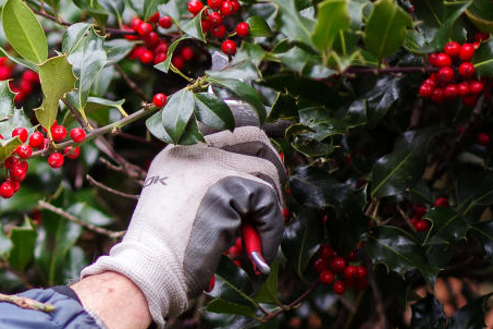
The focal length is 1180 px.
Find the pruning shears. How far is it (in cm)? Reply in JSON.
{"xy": [245, 228], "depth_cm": 84.7}
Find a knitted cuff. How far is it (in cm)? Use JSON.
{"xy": [147, 276], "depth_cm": 81.7}
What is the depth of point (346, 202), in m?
0.860
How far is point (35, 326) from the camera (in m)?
0.775
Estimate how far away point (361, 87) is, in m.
0.843
